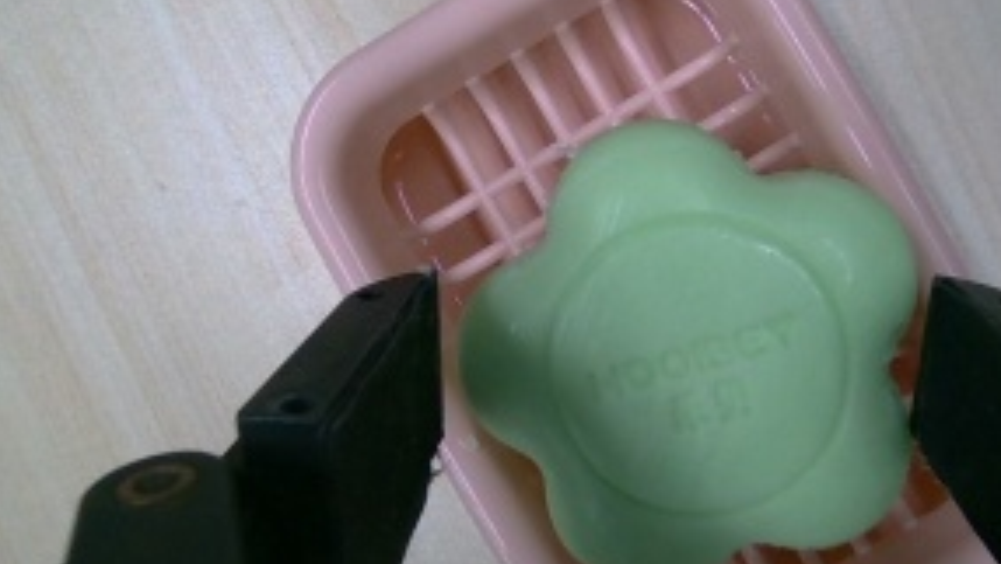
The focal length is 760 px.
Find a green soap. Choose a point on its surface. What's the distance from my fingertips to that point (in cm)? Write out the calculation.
Where the fingertips would meet: at (663, 324), depth ≈ 11.2 cm
Green soap: at (694, 373), depth ≈ 9.5 cm
Ahead = object depth - fingertip depth = 9.5 - 11.2 = -1.7 cm
Right of the fingertips ≈ 0.2 cm
Down from the fingertips ≈ 0.5 cm
Total distance = √(ahead² + right² + down²) = √((-1.7)² + 0.2² + 0.5²) = 1.8 cm
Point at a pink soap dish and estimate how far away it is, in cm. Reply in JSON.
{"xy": [372, 110], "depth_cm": 11.5}
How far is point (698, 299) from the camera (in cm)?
9.4
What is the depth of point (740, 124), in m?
0.124
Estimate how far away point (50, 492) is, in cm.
15.8
